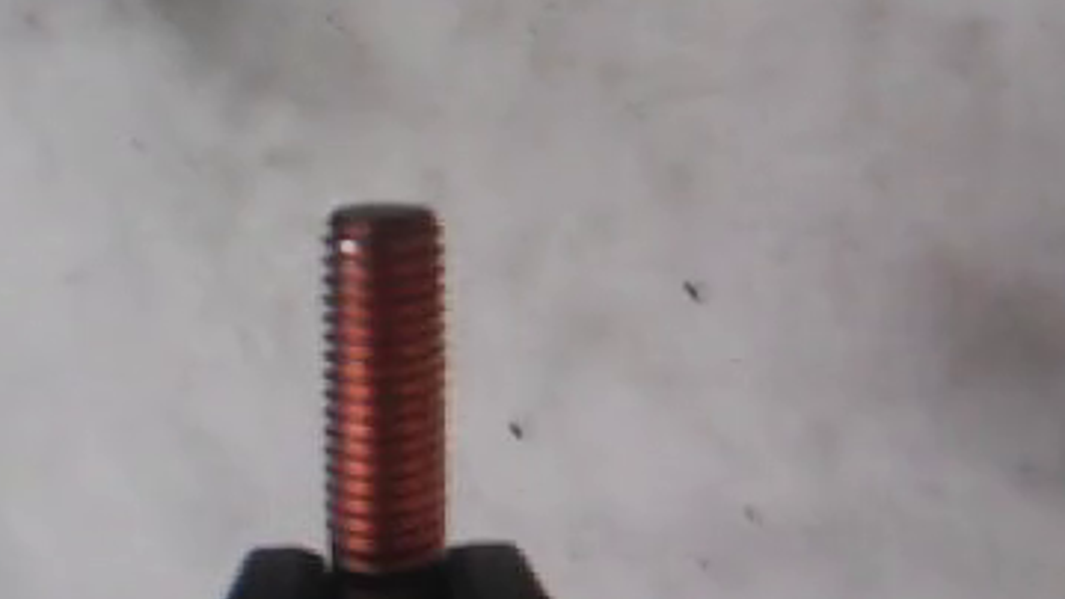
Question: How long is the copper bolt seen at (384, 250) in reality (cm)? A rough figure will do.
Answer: 3 cm

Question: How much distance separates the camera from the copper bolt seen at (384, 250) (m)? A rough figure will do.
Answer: 0.10 m

